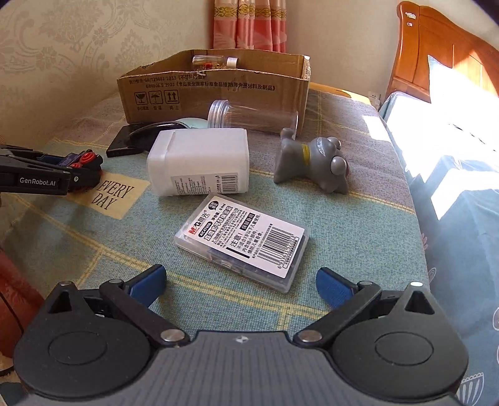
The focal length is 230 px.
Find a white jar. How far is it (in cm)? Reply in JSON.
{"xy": [200, 161], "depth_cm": 17.5}
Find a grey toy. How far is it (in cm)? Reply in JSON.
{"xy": [315, 164], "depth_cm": 19.2}
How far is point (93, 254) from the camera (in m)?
0.158
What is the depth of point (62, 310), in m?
0.065
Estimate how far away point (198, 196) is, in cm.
20.3
